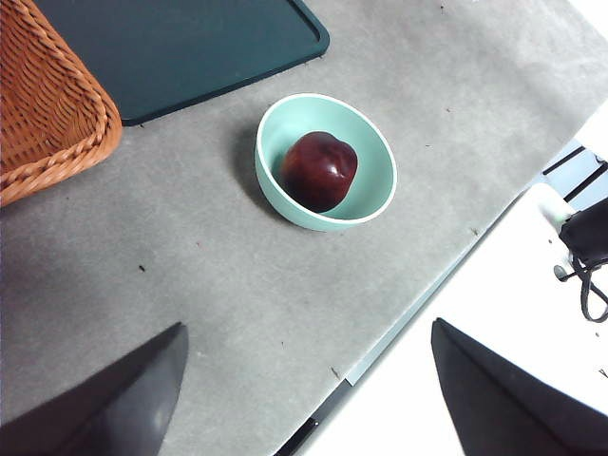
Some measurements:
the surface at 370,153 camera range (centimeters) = 38.2
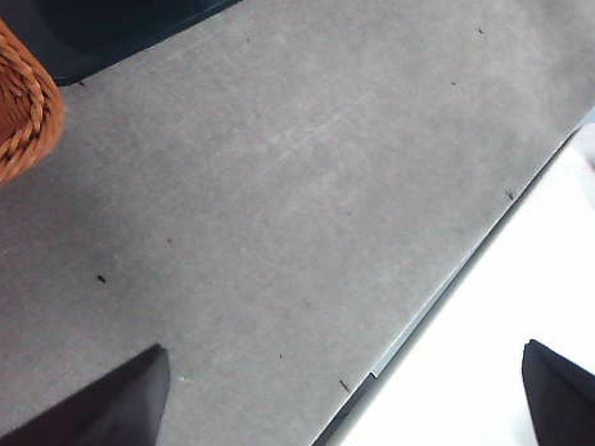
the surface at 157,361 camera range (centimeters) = 11.8
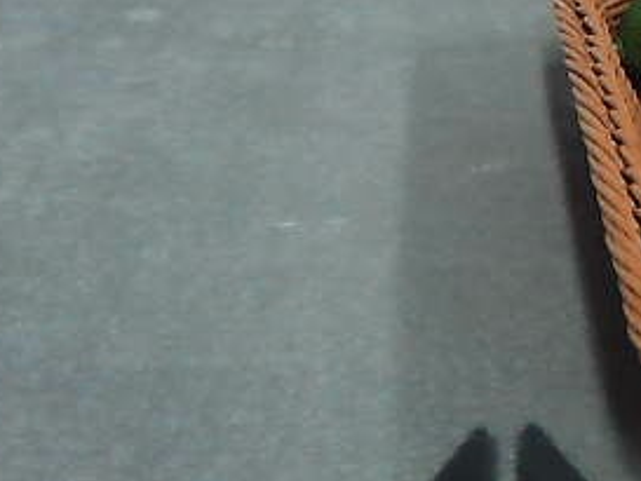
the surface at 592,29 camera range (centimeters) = 35.5
